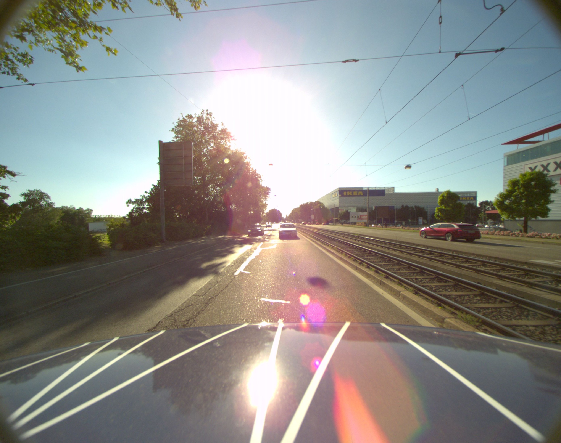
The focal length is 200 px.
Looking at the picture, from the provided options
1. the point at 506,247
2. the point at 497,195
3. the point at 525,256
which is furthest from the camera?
the point at 497,195

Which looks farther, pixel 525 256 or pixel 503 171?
pixel 503 171

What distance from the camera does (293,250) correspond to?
437 inches

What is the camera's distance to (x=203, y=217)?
3014cm

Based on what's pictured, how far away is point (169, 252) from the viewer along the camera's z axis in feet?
36.6

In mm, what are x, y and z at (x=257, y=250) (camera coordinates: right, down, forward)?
(-1425, 1570, 11716)

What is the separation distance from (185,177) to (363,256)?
1389 centimetres

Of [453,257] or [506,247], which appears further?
[506,247]

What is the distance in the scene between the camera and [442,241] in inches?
666

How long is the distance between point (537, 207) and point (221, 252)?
1249 inches

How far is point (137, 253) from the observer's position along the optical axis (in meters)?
11.1

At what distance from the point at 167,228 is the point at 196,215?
409 inches

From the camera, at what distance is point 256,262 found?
8.10 metres

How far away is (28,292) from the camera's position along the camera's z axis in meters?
4.96

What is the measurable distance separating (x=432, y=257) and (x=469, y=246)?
643 centimetres

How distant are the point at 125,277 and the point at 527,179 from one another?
34.4 metres

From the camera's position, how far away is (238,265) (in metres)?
7.84

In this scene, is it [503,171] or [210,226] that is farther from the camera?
[503,171]

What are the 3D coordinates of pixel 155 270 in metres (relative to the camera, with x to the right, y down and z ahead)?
(-4.60, 1.71, 7.22)

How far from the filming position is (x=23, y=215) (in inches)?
422

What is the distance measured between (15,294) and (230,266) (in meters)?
5.31

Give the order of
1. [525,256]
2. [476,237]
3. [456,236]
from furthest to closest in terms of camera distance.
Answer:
[456,236]
[476,237]
[525,256]

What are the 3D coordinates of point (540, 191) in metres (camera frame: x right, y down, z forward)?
(26.61, -3.26, 20.20)
